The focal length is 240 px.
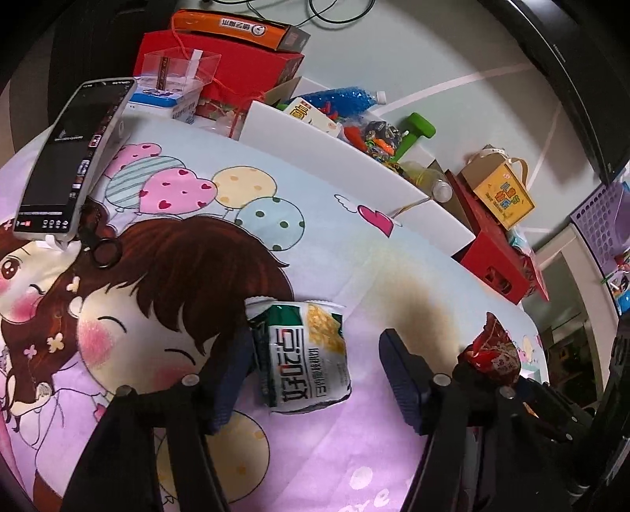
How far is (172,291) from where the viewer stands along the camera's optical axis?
0.129 metres

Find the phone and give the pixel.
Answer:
[70, 157]

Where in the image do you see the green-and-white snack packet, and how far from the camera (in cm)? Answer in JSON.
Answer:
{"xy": [302, 355], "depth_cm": 11.7}

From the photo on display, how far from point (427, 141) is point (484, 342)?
56.9cm

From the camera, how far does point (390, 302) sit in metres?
0.216

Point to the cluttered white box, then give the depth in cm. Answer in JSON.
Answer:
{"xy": [323, 146], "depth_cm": 27.7}

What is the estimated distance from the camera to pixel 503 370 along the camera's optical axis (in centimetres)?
11.1

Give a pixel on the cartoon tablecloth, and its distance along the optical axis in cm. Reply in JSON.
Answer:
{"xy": [315, 221], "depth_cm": 22.3}

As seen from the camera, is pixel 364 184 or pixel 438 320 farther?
pixel 364 184

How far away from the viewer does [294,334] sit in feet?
0.398

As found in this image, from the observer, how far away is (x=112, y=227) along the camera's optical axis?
0.415 feet

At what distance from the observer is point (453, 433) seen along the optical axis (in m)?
0.049

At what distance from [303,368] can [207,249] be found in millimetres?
103

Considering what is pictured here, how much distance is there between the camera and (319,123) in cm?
35.4

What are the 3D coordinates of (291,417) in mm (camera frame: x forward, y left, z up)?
(126, 13, -88)

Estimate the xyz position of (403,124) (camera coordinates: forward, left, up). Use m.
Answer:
(0.489, -0.220, 0.361)

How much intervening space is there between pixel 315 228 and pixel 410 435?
19.9 centimetres

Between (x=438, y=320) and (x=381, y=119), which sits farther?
(x=381, y=119)

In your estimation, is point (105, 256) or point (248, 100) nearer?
point (105, 256)

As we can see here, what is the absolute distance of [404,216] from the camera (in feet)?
1.110

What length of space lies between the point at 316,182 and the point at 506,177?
0.521 m

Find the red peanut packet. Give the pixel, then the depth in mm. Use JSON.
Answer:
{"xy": [497, 355], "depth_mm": 117}
